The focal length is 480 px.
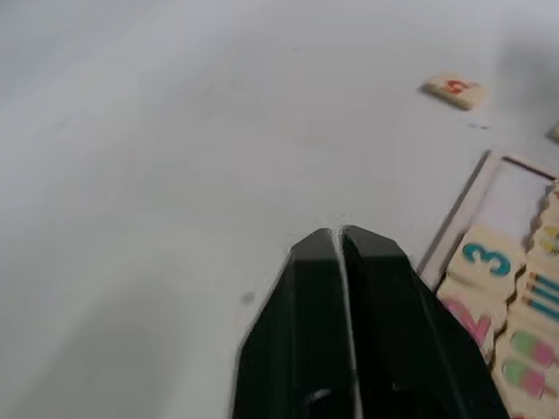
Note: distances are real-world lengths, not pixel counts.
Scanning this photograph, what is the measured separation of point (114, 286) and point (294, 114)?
0.148 meters

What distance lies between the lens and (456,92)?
0.317 metres

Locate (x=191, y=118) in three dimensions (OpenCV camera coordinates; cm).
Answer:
(-4.9, -5.1, 26.8)

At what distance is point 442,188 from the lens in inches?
9.84

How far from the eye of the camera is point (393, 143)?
0.899 ft

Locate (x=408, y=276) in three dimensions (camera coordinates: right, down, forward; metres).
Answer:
(0.021, 0.011, 0.077)

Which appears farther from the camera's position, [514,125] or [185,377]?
[514,125]

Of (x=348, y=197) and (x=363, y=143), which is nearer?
(x=348, y=197)

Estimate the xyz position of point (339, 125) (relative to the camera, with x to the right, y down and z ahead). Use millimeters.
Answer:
(35, -49, 280)

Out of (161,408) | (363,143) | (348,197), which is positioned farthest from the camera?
(363,143)

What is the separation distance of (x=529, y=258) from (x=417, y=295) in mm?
170

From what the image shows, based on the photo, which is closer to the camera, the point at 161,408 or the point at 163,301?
the point at 161,408

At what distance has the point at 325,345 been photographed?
6.3 centimetres

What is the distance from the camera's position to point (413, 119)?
295 millimetres

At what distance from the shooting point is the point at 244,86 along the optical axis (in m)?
0.298

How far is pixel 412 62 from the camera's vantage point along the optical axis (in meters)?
0.350

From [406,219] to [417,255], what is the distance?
23 mm

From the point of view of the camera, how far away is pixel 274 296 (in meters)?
0.074

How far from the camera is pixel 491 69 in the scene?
357mm

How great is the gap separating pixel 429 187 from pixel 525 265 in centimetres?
6.2

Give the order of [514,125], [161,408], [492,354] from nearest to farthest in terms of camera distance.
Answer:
[161,408] < [492,354] < [514,125]

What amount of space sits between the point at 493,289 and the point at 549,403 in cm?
4.8

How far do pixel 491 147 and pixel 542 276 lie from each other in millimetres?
101
